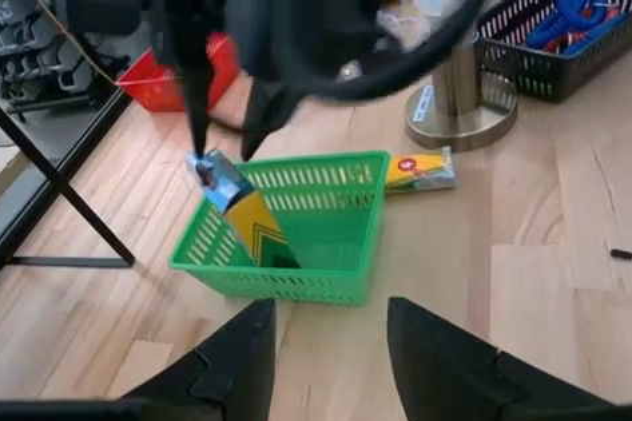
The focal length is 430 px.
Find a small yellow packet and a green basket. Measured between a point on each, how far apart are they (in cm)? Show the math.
Small yellow packet: at (420, 171), depth ~ 35.3 cm
Green basket: at (322, 191), depth ~ 36.5 cm
Difference in the image plane ~ 8.1 cm
Depth difference = 36.5 - 35.3 = 1.2 cm
Total distance = sqrt(difference in the image plane**2 + depth difference**2) = sqrt(8.1**2 + 1.2**2) = 8.2 cm
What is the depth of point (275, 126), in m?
0.269
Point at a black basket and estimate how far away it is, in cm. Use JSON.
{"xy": [548, 74], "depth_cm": 35.4}
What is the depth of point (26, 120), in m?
3.259
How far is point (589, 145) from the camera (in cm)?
33.2
